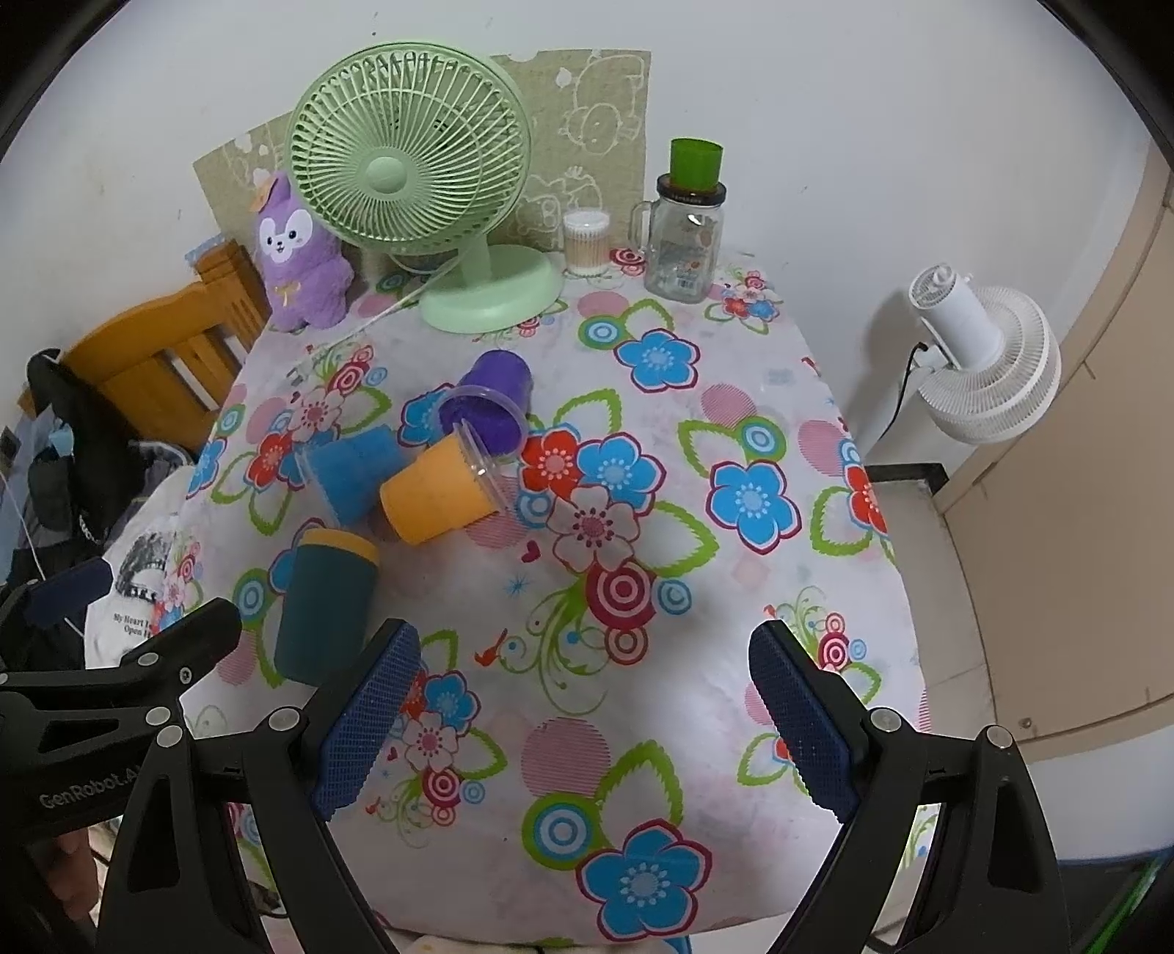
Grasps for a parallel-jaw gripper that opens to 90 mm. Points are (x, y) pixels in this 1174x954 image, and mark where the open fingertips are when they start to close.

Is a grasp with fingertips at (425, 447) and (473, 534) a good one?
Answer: Yes

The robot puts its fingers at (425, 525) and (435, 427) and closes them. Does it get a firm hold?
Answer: No

